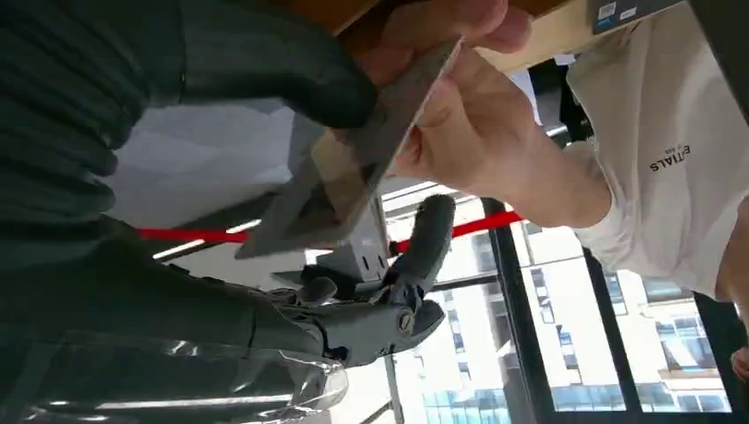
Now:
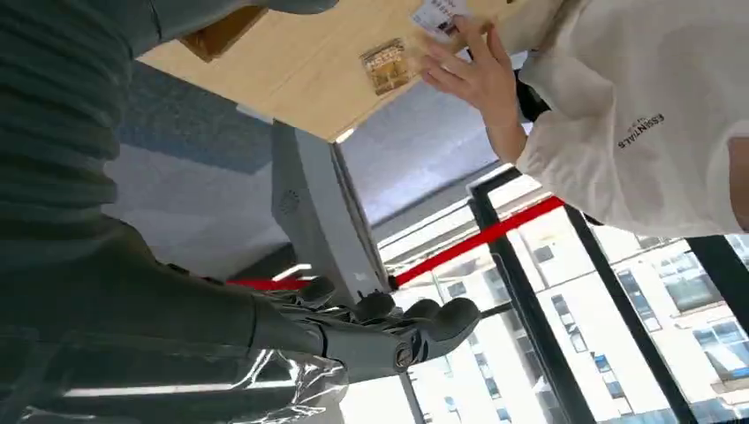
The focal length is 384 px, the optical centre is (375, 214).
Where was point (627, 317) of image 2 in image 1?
[602, 304]
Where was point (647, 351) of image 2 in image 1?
[610, 333]
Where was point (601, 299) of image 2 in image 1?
[579, 280]
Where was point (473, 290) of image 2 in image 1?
[459, 251]
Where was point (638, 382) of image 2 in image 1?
[595, 359]
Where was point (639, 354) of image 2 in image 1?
[601, 335]
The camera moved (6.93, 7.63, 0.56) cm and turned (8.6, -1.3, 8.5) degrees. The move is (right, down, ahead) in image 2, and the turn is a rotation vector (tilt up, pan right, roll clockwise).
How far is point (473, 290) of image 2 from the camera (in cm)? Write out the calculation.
In image 1: (459, 251)
Lens distortion: small
Without the rotation = (459, 251) rotated by (-8.6, 1.3, -8.5) degrees = (479, 297)
Parallax in y = 297 - 290 = 7 px, too small to triangulate
Estimated depth ~ 395.5 cm
